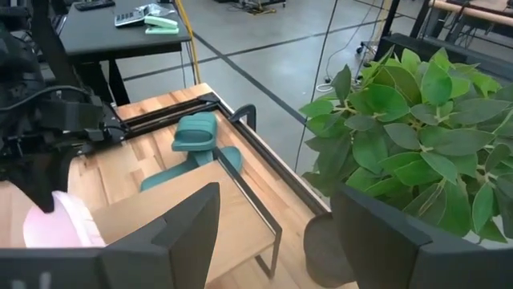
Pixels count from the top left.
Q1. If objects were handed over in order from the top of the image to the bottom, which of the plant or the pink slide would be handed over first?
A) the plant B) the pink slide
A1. A

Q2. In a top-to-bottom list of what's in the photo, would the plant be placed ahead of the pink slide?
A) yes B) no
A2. A

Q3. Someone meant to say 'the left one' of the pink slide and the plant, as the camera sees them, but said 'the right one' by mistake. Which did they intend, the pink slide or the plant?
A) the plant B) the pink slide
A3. B

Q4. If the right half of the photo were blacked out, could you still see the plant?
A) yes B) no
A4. B

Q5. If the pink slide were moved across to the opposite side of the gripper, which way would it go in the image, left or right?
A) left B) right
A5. B

